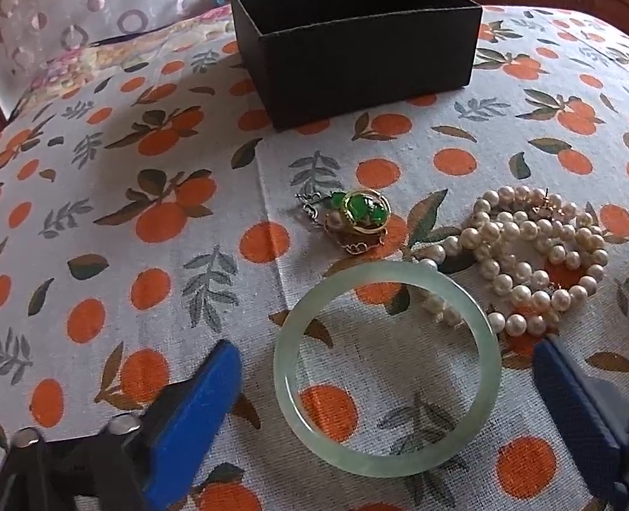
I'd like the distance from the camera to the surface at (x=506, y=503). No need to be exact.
9 centimeters
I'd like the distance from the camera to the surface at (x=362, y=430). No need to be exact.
11 centimeters
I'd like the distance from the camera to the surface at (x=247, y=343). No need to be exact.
14 centimeters
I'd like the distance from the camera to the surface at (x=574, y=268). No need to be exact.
13 centimeters
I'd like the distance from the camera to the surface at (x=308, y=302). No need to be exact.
13 centimeters
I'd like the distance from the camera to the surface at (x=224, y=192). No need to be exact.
18 centimeters
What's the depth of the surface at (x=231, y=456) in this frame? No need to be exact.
11 centimeters
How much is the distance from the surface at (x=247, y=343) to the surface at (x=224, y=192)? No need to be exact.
8 centimeters
